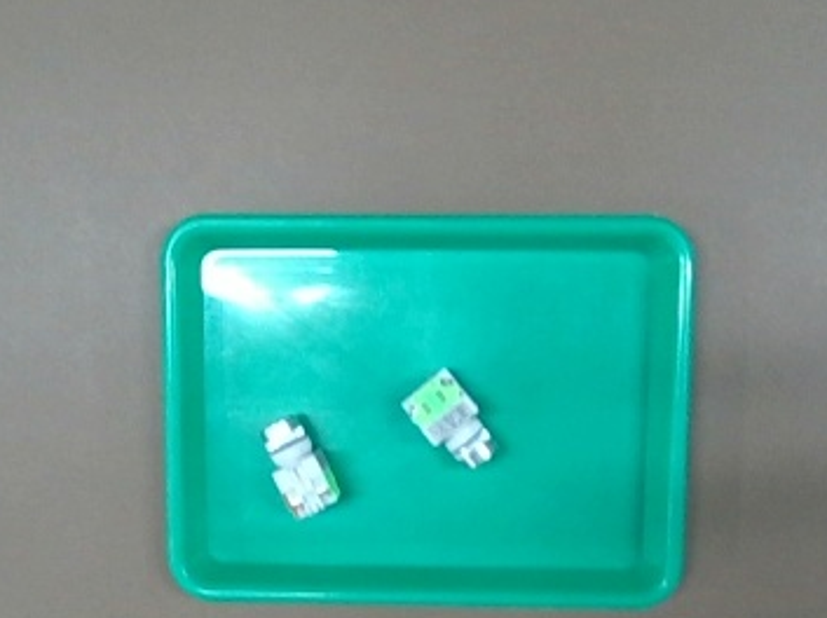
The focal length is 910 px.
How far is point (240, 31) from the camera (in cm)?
58.4
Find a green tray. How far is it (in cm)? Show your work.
Pixel: (308, 317)
Opposite edges: (167, 412), (687, 412)
Size in pixels = 687 - 167 = 520 px
Actual size: about 33.6 cm
Depth = focal length * actual size / size in pixels = 910 * 33.6 / 520 = 58.8 cm
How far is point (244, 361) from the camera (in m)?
0.608
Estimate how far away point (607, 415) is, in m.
0.605
